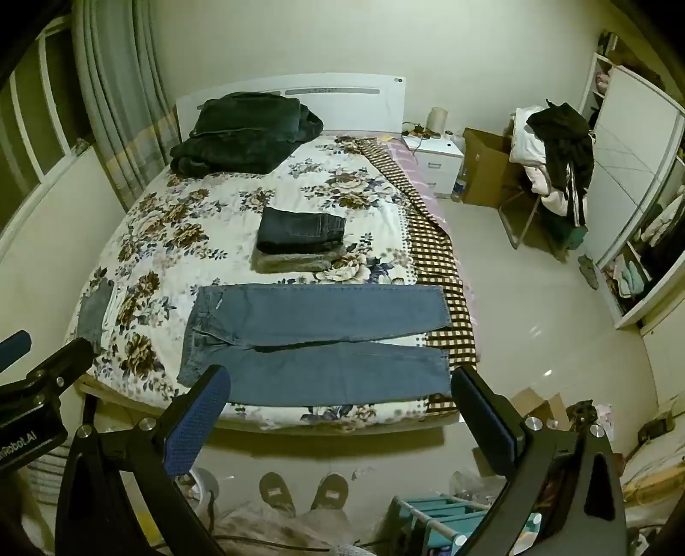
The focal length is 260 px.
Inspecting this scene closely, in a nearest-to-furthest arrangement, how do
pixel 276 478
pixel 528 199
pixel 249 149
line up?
pixel 276 478
pixel 249 149
pixel 528 199

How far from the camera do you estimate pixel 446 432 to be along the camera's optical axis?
1017mm

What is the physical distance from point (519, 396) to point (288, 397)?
1.108m

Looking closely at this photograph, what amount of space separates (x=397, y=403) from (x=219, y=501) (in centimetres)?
92.0

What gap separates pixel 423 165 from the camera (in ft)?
5.702

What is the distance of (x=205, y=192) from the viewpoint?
1.201 metres

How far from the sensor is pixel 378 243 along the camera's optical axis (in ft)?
3.205

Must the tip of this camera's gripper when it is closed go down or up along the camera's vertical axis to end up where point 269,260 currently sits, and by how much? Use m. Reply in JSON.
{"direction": "up", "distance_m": 0.135}

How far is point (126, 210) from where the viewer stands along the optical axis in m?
1.336

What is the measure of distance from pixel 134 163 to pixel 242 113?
0.825m

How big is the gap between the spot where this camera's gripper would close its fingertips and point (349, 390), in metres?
0.628

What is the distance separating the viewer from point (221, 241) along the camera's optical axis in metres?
0.991

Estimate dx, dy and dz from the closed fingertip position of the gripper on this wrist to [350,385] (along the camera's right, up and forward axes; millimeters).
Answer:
(29, -235, 583)

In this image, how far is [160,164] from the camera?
1.536 m

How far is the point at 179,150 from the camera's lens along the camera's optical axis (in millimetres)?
1202

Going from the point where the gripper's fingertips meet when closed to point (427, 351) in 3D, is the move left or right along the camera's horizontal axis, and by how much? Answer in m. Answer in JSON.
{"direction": "right", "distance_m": 0.262}

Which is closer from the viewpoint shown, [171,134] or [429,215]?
[429,215]

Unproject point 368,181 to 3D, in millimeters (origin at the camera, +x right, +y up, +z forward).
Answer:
(146, 553, 1260)

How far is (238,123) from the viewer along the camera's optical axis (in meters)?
1.287

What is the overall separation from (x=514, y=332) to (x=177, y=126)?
9.550 ft

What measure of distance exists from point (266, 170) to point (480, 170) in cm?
156.8

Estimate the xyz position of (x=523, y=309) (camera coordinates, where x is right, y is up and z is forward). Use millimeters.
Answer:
(1190, -128, 1400)

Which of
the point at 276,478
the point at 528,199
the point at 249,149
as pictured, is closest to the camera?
the point at 276,478

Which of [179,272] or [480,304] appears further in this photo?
[480,304]

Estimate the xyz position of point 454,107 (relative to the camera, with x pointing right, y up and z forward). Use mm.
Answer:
(929, 1490, 1613)

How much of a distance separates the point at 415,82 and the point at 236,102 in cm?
131.1
